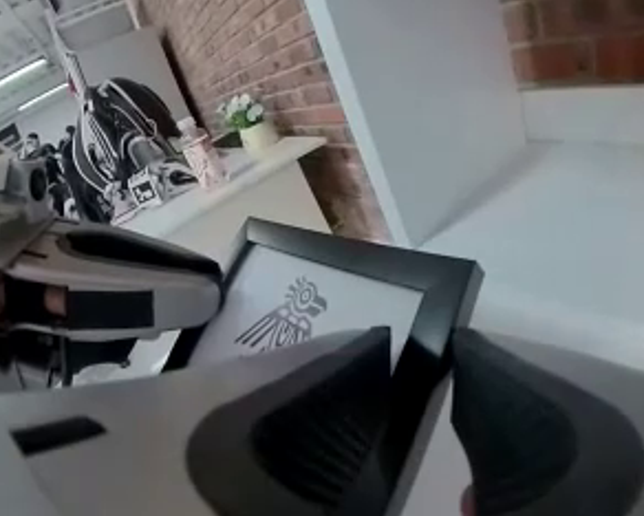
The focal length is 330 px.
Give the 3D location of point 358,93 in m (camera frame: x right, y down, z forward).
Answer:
(0.021, -0.111, 0.210)

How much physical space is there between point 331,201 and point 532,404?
1.106 m

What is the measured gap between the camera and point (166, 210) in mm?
870

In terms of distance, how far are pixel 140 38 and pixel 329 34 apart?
2180 mm

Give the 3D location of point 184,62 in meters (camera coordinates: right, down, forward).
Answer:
(-0.860, -1.056, 1.735)

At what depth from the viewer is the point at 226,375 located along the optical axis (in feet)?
0.282

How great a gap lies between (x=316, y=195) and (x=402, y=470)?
1150 mm

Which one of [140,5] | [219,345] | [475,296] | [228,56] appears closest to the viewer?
[475,296]

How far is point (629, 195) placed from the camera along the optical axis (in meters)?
0.197

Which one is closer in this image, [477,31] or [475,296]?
[475,296]

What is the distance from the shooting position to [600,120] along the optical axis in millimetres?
247

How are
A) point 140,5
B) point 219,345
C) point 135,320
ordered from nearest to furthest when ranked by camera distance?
point 135,320 → point 219,345 → point 140,5

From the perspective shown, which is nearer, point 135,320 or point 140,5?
point 135,320

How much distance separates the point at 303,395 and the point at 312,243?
90mm

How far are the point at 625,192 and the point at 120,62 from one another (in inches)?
91.77

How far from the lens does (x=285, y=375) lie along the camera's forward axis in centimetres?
8.6

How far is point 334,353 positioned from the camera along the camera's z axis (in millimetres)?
100

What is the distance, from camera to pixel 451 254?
259 millimetres

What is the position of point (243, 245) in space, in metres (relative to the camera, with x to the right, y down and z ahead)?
(-0.045, -0.006, 0.200)

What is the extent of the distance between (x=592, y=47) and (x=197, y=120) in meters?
2.321

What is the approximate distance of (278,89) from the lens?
0.975 meters

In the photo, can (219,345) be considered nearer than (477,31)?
Yes

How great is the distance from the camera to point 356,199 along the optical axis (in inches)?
39.45
